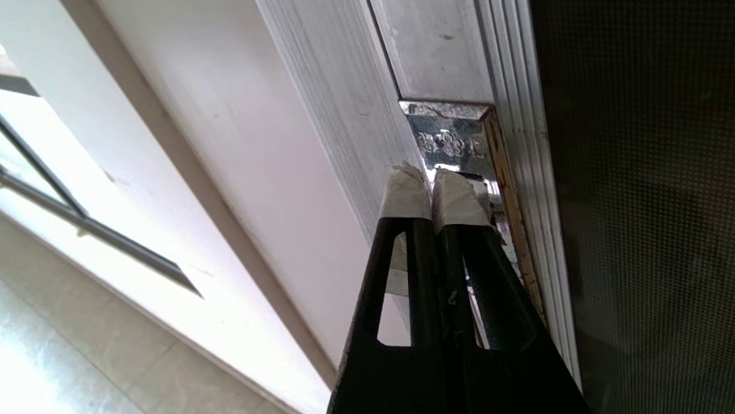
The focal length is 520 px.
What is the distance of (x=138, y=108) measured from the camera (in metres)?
0.766

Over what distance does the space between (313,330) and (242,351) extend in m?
0.555

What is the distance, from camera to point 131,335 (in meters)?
2.349

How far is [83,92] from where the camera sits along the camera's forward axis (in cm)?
85.5

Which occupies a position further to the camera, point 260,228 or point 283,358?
point 283,358

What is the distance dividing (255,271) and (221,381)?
120.1cm

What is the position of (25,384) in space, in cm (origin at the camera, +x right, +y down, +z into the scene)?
(-150.4, 78.0, 234.8)

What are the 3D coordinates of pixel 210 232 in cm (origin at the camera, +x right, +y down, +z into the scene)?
(-27.9, 4.5, 94.4)

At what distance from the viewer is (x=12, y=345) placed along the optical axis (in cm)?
257.6

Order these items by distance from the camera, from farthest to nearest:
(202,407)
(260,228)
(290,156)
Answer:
1. (202,407)
2. (260,228)
3. (290,156)

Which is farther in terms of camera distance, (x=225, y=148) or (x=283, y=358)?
(x=283, y=358)

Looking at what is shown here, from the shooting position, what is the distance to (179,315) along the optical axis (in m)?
1.902

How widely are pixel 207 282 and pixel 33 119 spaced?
0.804 metres

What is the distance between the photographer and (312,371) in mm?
1202

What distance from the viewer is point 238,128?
2.231ft

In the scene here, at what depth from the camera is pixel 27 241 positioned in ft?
10.509

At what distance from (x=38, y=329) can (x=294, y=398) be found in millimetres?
1699
